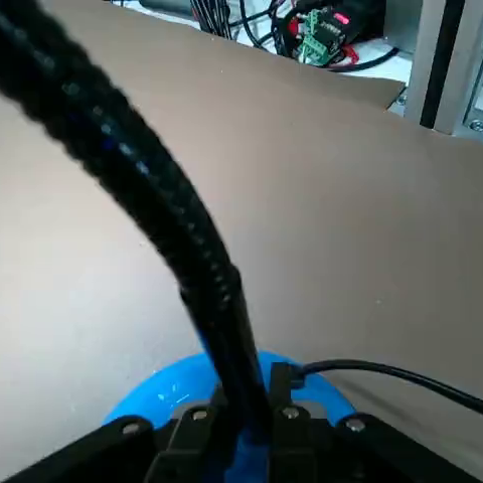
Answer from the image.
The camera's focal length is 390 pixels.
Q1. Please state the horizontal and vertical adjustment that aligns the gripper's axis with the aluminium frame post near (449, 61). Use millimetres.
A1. 111 to the right, then 155 up

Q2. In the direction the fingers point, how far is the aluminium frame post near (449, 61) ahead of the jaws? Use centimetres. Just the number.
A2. 9.9

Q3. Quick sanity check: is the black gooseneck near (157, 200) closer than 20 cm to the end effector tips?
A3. yes

